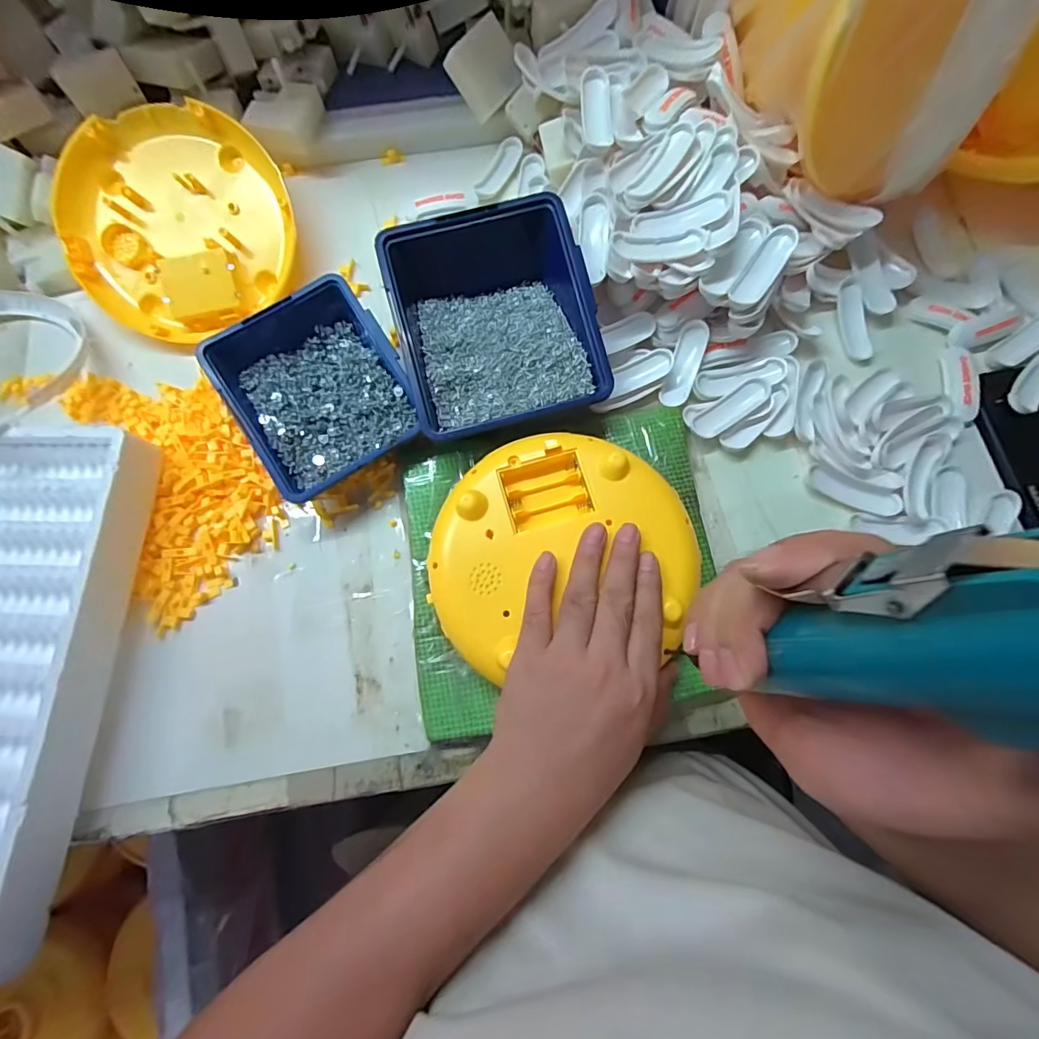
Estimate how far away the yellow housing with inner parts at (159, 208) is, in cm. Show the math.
Endpoints: (186, 99), (186, 346)
Real size: about 21.5 cm
Size in pixels = 346 - 99 = 247 px
Focal length: about 460 px
Distance = focal length * real size / size in pixels = 460 * 21.5 / 247 = 40.0 cm
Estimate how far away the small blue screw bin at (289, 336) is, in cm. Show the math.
Endpoints: (267, 307), (363, 468)
Real size: about 14.4 cm
Size in pixels = sqrt((363 - 267)^2 + (468 - 307)^2) = 187 px
Distance = focal length * real size / size in pixels = 460 * 14.4 / 187 = 35.4 cm
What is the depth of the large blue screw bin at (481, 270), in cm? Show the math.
Endpoints: (469, 209), (521, 425)
Real size: about 17.4 cm
Size in pixels = sqrt((521 - 469)^2 + (425 - 209)^2) = 222 px
Distance = focal length * real size / size in pixels = 460 * 17.4 / 222 = 36.1 cm
